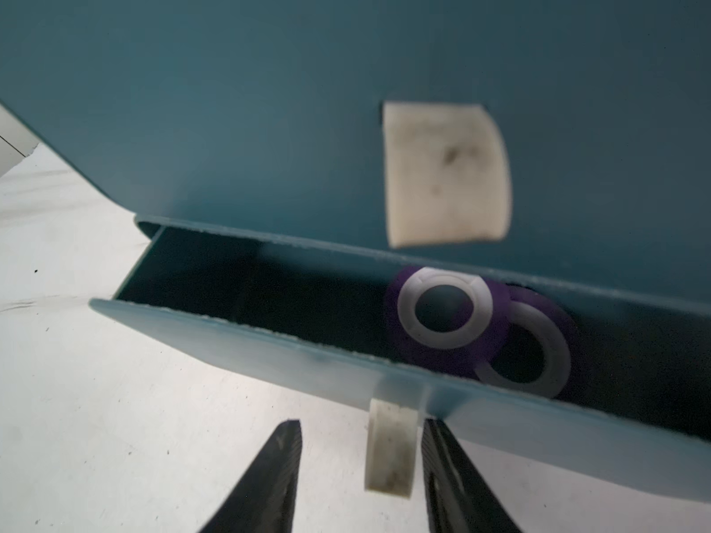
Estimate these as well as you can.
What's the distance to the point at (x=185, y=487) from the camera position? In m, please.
0.190m

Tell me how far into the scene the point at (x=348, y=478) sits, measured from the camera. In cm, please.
18.1cm

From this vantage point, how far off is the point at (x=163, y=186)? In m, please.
0.071m

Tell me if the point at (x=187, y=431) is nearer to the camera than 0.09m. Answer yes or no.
No

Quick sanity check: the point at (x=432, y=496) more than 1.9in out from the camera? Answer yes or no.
Yes

